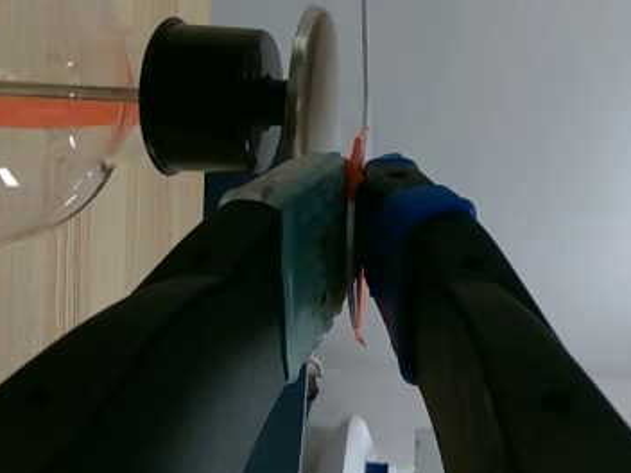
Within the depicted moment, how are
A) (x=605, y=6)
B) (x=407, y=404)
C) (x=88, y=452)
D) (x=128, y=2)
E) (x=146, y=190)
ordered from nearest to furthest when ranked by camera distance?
(x=88, y=452)
(x=128, y=2)
(x=146, y=190)
(x=605, y=6)
(x=407, y=404)

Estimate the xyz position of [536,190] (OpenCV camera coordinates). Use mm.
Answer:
(520, -106, 1598)

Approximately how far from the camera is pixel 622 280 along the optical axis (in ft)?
6.375

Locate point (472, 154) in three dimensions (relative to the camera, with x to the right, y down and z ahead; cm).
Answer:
(34.3, -17.8, 150.1)

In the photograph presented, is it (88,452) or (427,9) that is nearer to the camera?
(88,452)

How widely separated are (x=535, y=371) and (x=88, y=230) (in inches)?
14.13

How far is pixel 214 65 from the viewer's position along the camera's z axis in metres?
0.164

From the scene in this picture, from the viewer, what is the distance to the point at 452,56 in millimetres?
1254

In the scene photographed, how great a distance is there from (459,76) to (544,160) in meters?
0.334

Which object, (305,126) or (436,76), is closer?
(305,126)

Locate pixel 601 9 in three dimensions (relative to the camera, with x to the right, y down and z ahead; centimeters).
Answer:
(48.6, -38.6, 111.1)

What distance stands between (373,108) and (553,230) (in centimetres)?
64.8

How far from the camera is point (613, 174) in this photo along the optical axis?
1509 millimetres

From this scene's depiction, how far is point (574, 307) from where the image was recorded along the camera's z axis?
7.008ft

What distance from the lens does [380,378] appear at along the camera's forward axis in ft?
8.995

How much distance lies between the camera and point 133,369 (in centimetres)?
7.0

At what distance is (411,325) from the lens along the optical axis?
10.4 centimetres

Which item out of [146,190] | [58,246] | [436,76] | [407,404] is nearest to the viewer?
[58,246]

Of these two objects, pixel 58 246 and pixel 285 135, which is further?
pixel 58 246

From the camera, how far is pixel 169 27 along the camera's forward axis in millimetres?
172

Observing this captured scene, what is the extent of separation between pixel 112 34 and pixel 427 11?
86.6cm

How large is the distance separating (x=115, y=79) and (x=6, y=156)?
4.42 inches

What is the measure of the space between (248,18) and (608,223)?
102.8cm
